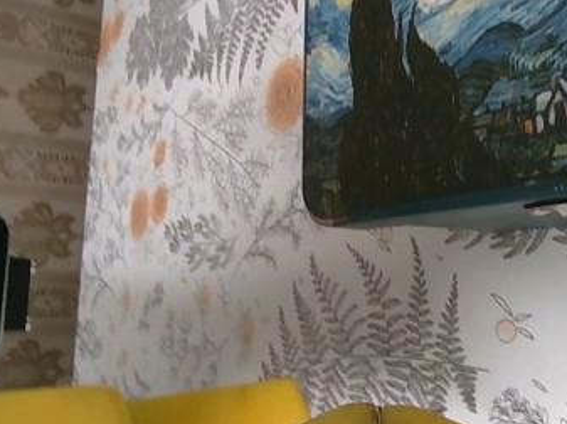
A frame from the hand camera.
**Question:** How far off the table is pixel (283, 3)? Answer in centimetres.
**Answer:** 0.0 cm

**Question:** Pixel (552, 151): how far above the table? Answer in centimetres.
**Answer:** 7.5 cm

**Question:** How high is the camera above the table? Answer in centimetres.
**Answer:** 18.2 cm

